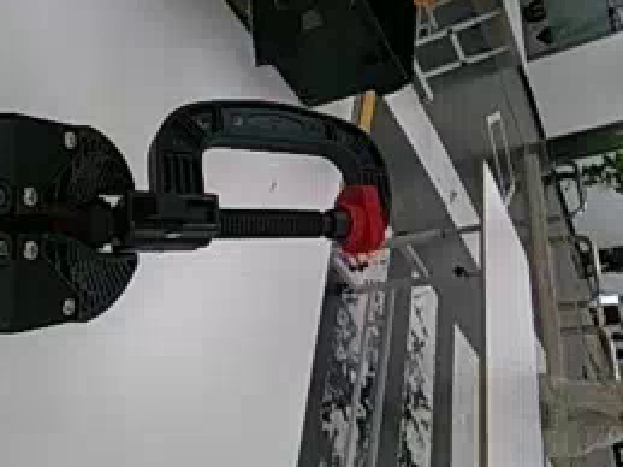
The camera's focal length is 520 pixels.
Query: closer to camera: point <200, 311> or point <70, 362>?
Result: Depth-wise, of point <200, 311> and point <70, 362>, the nearer is point <70, 362>.
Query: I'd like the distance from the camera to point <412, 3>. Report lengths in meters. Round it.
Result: The range from the camera to point <412, 3> is 0.72 meters.
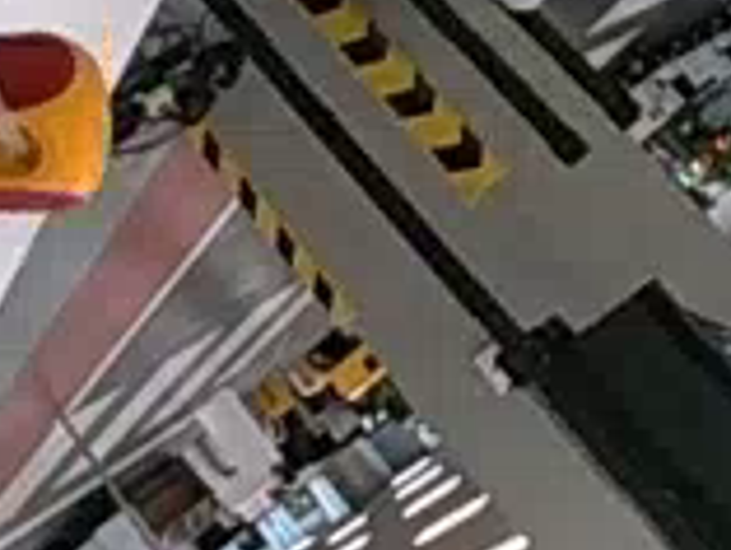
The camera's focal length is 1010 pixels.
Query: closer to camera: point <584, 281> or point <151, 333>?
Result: Depth-wise, of point <584, 281> and point <151, 333>, the nearer is point <584, 281>.
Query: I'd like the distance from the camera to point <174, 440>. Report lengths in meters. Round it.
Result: The range from the camera to point <174, 440> is 9.87 meters.
